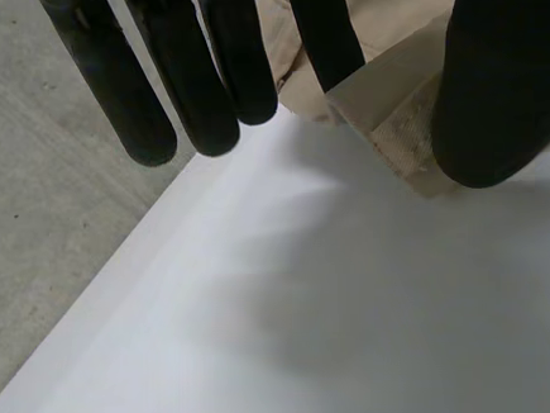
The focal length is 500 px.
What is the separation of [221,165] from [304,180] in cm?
15.6

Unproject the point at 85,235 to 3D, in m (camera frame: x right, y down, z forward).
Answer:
(-0.178, 0.026, 0.475)

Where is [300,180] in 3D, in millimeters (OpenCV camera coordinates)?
(14, -14, 262)

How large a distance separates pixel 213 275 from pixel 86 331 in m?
0.147

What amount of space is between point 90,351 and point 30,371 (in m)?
0.112

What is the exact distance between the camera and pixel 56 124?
0.473 m

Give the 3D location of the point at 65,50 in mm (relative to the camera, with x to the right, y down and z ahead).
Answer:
(-206, -154, 484)

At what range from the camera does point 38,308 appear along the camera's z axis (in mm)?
447

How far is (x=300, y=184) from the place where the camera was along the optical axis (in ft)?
0.848

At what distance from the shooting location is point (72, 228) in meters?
0.470

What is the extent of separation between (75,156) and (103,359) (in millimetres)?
251

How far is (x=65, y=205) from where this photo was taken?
18.46 inches

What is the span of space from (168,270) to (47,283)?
197mm

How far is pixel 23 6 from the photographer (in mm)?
469

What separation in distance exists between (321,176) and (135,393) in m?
0.131

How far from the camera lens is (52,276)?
1.497 ft

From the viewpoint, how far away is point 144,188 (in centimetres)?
51.0

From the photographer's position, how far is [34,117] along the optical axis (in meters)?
0.464
